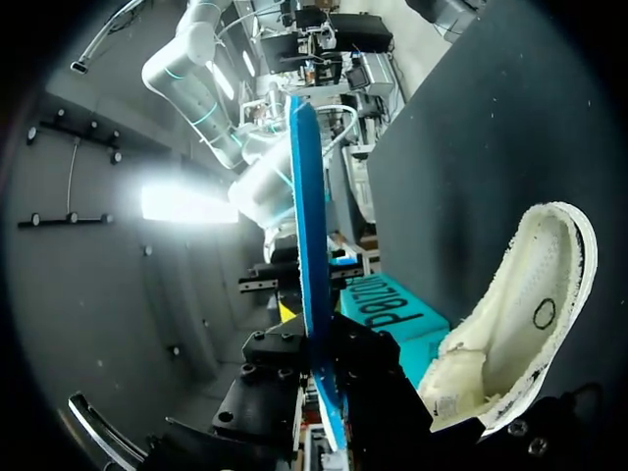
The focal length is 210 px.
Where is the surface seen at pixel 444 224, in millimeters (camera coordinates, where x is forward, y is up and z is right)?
(272, 28, 180)

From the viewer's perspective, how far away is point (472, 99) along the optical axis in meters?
0.137

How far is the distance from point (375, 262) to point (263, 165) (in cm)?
151.3

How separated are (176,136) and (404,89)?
130.59 inches

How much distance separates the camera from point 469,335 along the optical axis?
0.115 m

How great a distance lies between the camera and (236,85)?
447.3 cm

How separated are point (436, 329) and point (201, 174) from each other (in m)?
4.558

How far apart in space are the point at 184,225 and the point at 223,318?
7.312ft

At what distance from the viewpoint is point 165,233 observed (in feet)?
7.891

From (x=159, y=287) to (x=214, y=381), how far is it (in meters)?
1.840

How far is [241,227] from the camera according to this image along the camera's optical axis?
6.123 meters

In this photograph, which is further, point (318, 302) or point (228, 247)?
point (228, 247)

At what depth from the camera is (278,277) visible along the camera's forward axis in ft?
0.693

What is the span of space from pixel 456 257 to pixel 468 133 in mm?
167

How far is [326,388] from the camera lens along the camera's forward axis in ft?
0.281

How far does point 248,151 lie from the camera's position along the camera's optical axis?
489mm

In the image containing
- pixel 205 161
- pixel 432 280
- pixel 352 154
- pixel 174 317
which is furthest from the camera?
pixel 205 161

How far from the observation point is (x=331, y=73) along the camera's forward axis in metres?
2.447

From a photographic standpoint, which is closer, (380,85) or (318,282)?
(318,282)

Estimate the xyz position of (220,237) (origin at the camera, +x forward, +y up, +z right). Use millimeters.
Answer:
(4642, 129, -2527)

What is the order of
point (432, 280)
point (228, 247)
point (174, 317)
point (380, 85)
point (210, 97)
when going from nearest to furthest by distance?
point (432, 280) < point (210, 97) < point (380, 85) < point (174, 317) < point (228, 247)

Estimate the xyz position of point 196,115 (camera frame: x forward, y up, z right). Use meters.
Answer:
(0.411, 0.354, -0.350)

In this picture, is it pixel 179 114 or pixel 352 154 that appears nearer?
pixel 352 154
